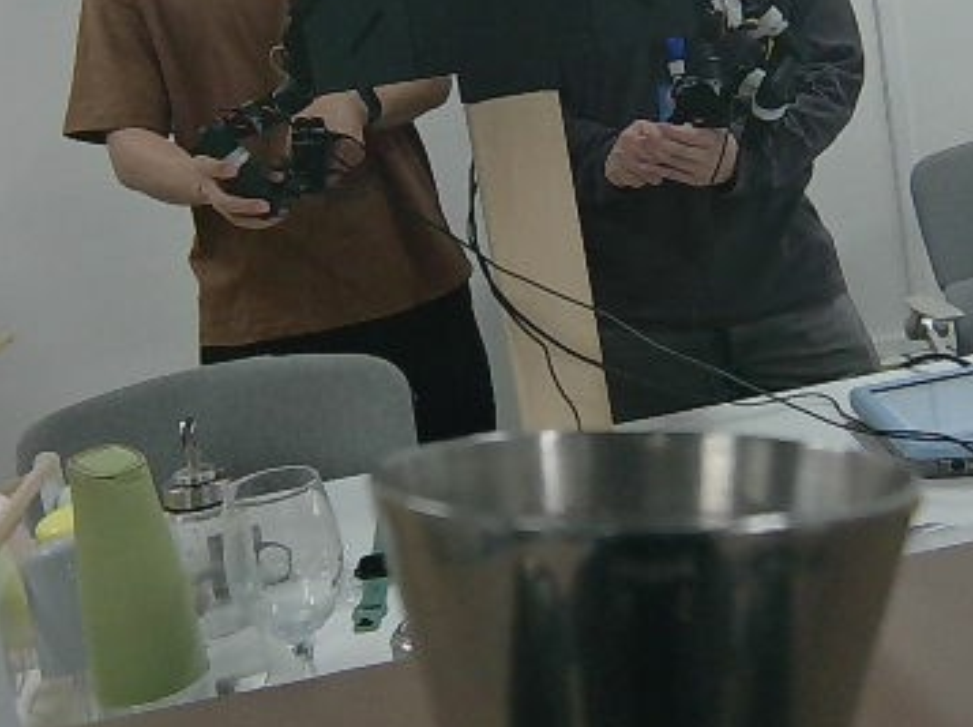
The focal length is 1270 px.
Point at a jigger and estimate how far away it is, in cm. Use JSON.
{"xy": [647, 608], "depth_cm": 19.7}
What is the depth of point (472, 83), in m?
1.294
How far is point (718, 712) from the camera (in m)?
0.197
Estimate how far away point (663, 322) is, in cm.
169.9
